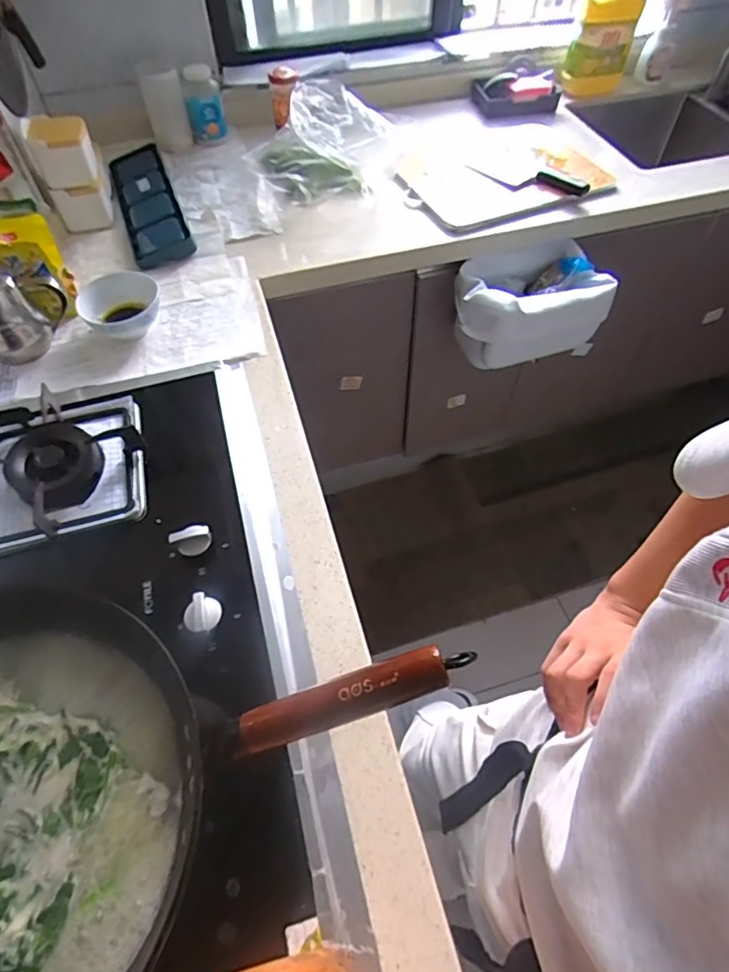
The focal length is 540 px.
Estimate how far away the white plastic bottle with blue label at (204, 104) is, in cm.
115.5
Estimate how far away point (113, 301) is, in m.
0.830
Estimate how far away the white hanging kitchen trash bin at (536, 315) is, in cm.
110.4
